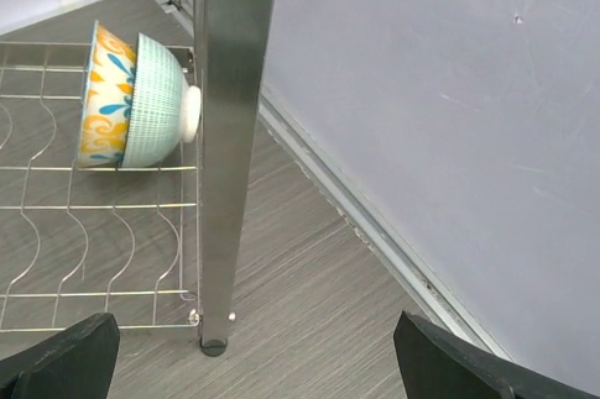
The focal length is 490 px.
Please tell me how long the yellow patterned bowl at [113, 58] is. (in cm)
10.1 cm
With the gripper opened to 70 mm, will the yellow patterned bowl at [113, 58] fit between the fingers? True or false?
true
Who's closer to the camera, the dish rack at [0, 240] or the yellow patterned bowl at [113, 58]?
the yellow patterned bowl
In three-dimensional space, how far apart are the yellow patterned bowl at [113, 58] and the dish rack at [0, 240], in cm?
19.9 cm
